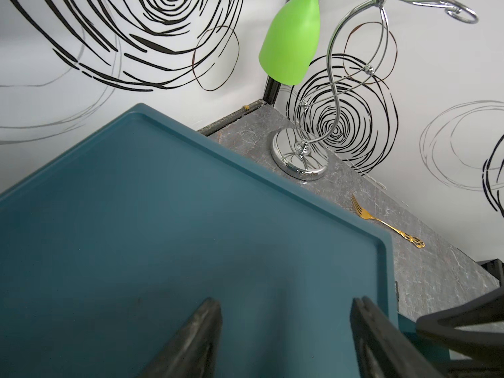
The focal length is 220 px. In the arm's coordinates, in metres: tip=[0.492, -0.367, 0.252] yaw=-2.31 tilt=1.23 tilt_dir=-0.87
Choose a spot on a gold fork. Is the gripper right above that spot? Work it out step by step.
Gold fork: at (355, 204)
Going straight down, the gripper lands at: (270, 319)
Offset right in the image ≈ 0.253 m
Offset up in the image ≈ 0.274 m
Image right, in the arm's axes = (cos(yaw), sin(yaw)) = (cos(-2.31), sin(-2.31)) = (-0.674, -0.739)
Image up, in the arm's axes = (-sin(yaw), cos(yaw)) = (0.739, -0.674)
Move = offset right · image right + offset up · image up = 0.253 · (-0.674, -0.739) + 0.274 · (0.739, -0.674) = (0.032, -0.372) m
Target = tip + move = (0.492, -0.367) + (0.032, -0.372) = (0.524, -0.739) m
Length of the move = √(0.032² + (-0.372)²) = 0.373 m
Lined up (within 0.02 m)? 0.373 ≥ 0.02, so no
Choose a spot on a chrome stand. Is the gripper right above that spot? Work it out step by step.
Chrome stand: at (299, 155)
Going straight down, the gripper lands at: (270, 319)
Offset right in the image ≈ 0.115 m
Offset up in the image ≈ 0.359 m
Image right, in the arm's axes = (cos(yaw), sin(yaw)) = (cos(-2.31), sin(-2.31)) = (-0.674, -0.739)
Image up, in the arm's axes = (-sin(yaw), cos(yaw)) = (0.739, -0.674)
Move = offset right · image right + offset up · image up = 0.115 · (-0.674, -0.739) + 0.359 · (0.739, -0.674) = (0.188, -0.327) m
Target = tip + move = (0.492, -0.367) + (0.188, -0.327) = (0.680, -0.694) m
Length of the move = √(0.188² + (-0.327)²) = 0.377 m
Lined up (within 0.02 m)? 0.377 ≥ 0.02, so no
